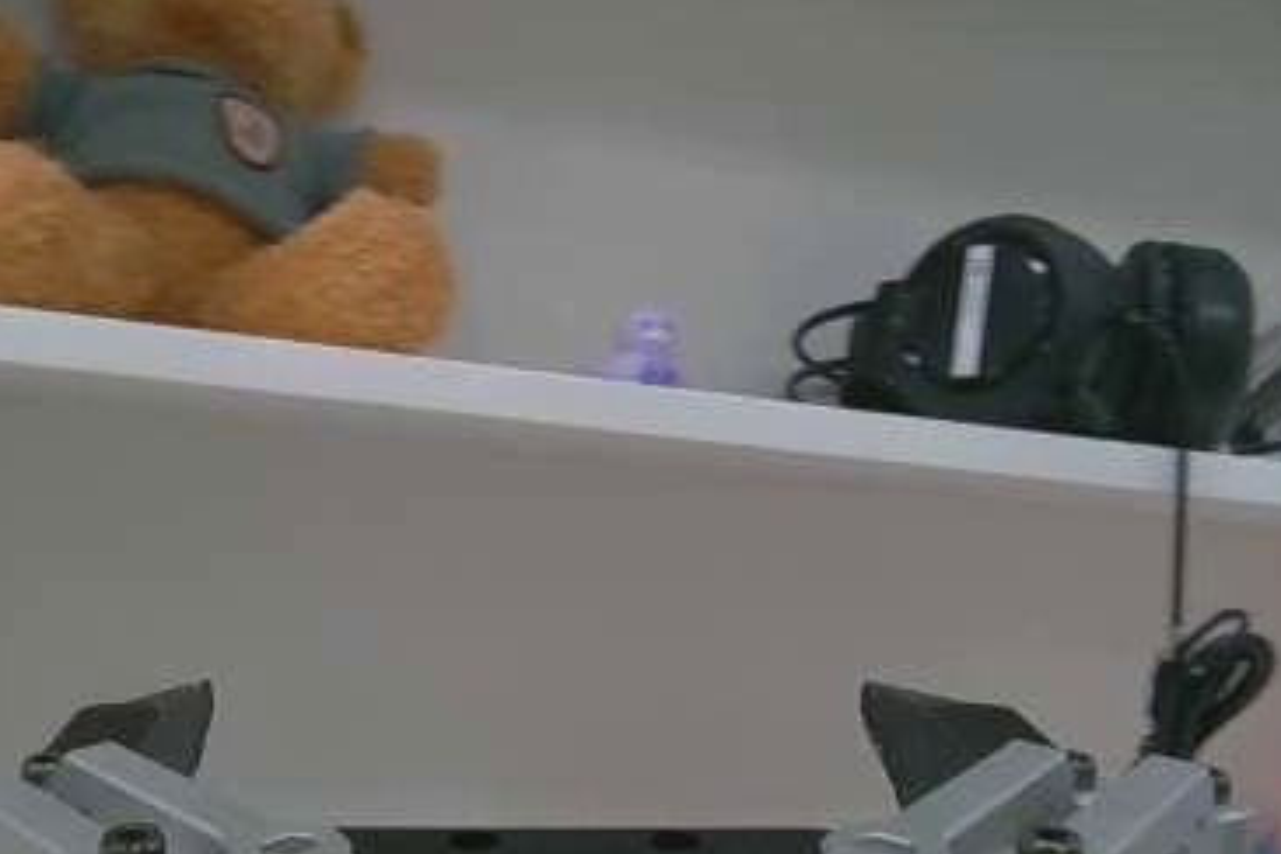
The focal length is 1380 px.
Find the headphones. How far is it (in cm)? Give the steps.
Position in the image: (1016, 323)
Edges: (854, 301), (1246, 350)
Span in the image = √((1246 - 854)² + (350 - 301)²) = 395 px
Real span ≈ 16.5 cm
Depth = focal length · real span / span in the image = 1380 · 16.5 / 395 = 57.6 cm
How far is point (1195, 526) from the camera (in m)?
0.807
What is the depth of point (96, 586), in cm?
66.9
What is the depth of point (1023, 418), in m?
0.566
